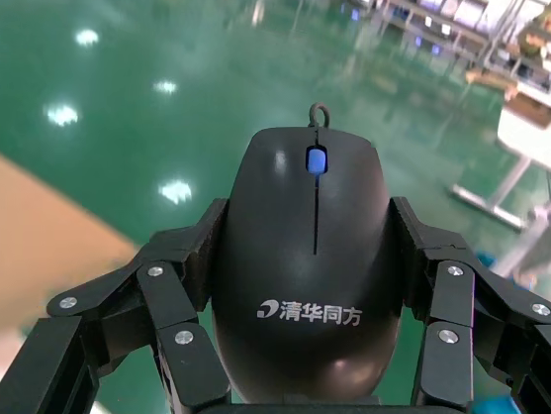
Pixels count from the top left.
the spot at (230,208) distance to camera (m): 0.147
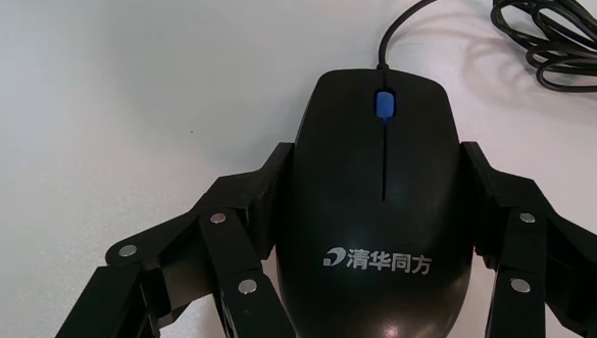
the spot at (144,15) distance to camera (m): 0.207
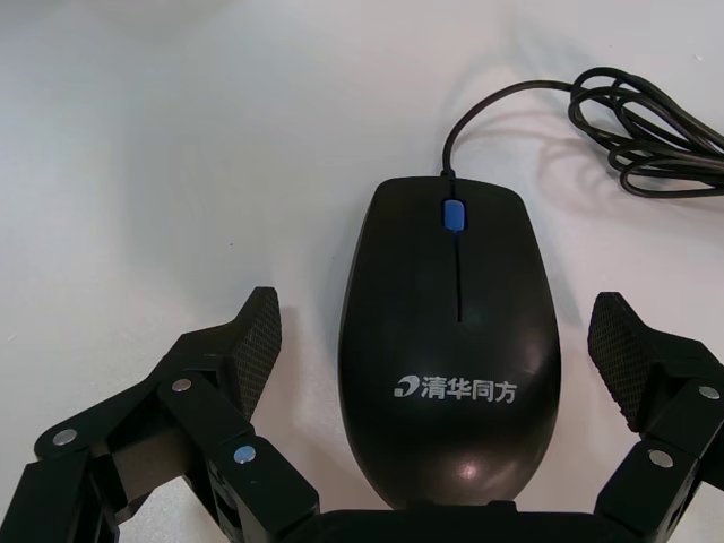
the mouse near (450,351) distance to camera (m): 0.125
